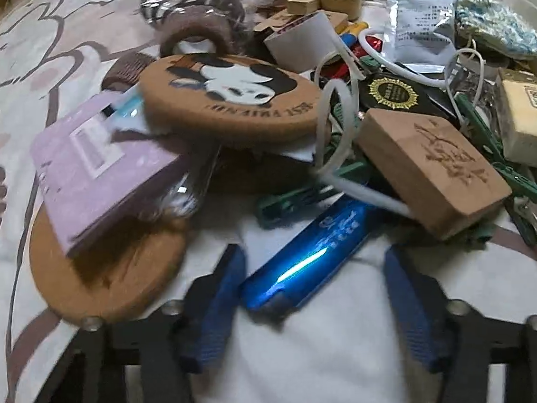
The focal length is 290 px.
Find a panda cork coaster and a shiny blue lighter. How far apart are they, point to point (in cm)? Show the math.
Panda cork coaster: pixel (232, 98), depth ≈ 11.3 cm
Shiny blue lighter: pixel (301, 267), depth ≈ 10.5 cm
Offset in the image plane ≈ 7.1 cm
Depth offset = 11.3 − 10.5 = 0.8 cm
Total distance = √(offset in the image plane² + depth offset²) = √(7.1² + 0.8²) = 7.1 cm
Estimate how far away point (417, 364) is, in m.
0.09
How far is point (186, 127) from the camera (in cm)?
9.8
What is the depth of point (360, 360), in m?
0.09
